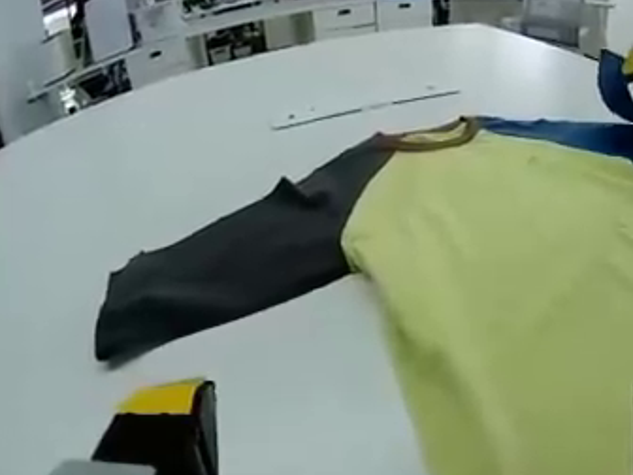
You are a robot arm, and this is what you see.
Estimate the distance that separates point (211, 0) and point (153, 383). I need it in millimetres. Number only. 5706
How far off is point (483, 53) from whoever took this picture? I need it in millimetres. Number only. 765
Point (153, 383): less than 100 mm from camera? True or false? False
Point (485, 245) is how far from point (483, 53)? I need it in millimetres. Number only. 679
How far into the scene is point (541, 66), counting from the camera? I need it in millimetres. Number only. 657
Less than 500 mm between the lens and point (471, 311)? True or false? True
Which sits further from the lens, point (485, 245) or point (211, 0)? point (211, 0)
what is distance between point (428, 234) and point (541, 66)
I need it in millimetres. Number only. 608
